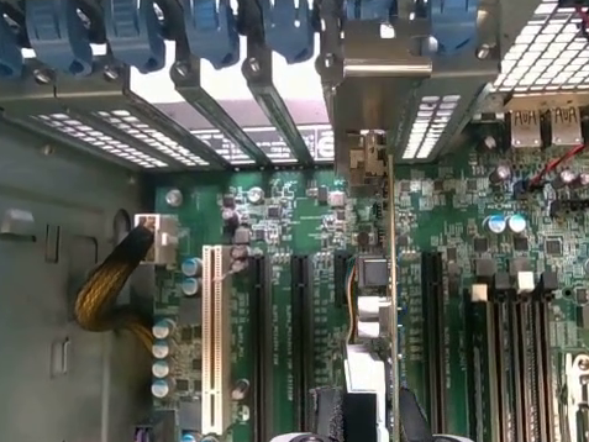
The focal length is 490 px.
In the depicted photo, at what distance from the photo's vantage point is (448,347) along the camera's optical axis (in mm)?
222

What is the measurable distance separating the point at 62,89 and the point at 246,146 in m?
0.079

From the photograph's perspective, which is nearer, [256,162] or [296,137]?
[296,137]

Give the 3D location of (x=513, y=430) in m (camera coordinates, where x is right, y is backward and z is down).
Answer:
(0.099, -0.212, 0.095)

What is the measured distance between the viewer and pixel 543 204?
22.1 cm

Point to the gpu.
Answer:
(374, 303)

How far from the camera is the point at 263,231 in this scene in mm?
240

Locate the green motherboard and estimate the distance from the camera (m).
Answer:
(562, 230), 0.219 m

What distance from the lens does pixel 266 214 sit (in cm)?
24.1

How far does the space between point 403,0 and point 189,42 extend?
56 mm

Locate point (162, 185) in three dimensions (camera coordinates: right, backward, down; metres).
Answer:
(-0.066, -0.251, -0.018)

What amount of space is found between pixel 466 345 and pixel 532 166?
0.090 meters

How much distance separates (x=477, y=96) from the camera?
14.3cm

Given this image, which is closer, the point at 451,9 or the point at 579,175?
the point at 451,9

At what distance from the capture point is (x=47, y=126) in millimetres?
167

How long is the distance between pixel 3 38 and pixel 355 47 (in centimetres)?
9.3

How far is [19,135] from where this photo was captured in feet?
0.550

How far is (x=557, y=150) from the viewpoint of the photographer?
0.724 feet
